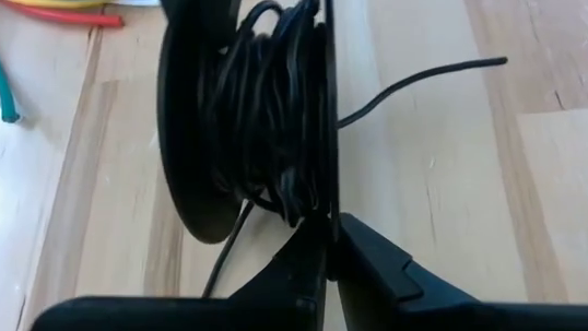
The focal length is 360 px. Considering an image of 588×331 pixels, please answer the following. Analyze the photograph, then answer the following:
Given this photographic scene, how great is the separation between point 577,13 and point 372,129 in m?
0.092

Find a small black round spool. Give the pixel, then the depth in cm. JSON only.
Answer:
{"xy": [266, 116], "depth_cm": 8.5}

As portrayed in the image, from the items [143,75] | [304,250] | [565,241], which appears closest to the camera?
[304,250]

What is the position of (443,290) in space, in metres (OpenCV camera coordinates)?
(0.026, 0.021, 0.060)

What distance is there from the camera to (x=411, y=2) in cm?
15.0

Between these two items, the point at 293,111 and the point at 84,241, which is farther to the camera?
the point at 84,241

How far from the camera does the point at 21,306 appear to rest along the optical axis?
122 mm

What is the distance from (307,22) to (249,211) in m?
0.066

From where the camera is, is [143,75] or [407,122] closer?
[407,122]

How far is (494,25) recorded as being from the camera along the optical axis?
14.0 cm

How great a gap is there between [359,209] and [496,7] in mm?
101

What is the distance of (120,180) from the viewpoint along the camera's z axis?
0.449 ft

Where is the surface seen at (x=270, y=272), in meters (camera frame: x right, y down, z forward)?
(-0.005, 0.021, 0.068)

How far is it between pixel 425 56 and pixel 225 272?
0.110m

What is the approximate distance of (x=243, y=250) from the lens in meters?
0.119

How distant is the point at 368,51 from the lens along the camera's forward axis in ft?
0.471

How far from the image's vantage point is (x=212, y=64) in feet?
0.280

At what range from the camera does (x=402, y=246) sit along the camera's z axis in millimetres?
112
